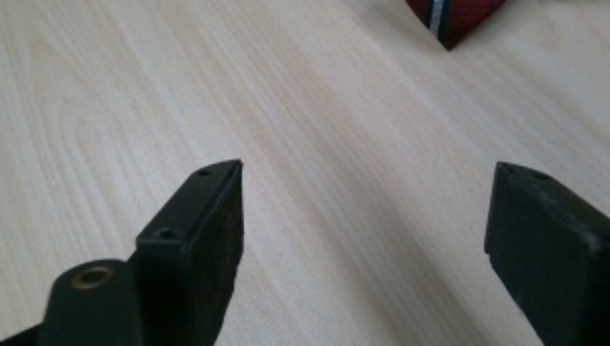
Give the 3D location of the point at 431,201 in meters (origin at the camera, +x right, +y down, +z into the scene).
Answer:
(0.043, 0.010, 0.148)

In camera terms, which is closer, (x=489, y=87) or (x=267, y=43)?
(x=489, y=87)

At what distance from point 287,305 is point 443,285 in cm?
5.3

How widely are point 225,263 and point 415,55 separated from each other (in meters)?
0.11

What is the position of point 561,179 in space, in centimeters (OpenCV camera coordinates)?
(8.5, 0.2, 14.1)

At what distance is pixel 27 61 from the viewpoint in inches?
7.95

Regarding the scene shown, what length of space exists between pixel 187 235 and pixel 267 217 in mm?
91

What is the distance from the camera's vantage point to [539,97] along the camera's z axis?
5.83 inches

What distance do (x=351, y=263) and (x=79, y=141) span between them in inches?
4.89

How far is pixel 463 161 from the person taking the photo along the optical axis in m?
0.15

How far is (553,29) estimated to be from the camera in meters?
0.15

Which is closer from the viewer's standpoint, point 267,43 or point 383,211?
point 383,211

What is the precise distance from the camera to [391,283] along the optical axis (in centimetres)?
14.5

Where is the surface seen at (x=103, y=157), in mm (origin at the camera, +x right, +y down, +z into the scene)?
(-82, -7, 181)

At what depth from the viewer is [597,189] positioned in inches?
5.41

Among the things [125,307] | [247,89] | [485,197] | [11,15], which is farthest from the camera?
[11,15]

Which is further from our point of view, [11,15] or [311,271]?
[11,15]

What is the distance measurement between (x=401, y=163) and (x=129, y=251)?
107mm

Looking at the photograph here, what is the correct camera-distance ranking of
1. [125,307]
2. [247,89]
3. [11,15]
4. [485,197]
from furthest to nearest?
[11,15] > [247,89] > [485,197] > [125,307]

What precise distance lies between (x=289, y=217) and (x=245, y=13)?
0.09 metres

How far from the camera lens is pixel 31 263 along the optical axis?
0.579ft

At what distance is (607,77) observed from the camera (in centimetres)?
14.5

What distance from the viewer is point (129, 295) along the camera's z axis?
6.4 centimetres
